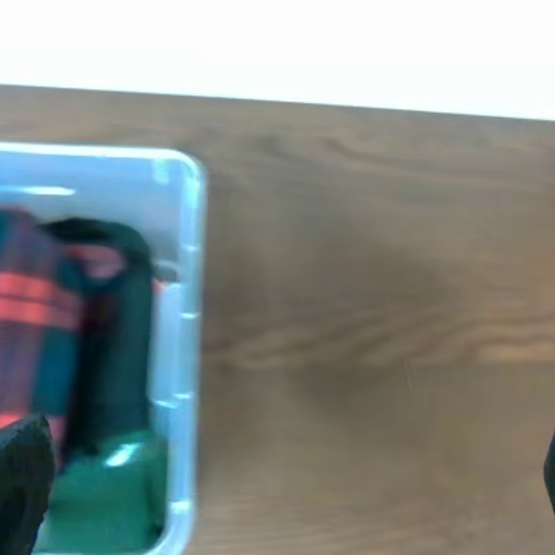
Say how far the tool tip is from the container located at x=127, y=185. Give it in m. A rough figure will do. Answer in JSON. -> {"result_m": 0.34}
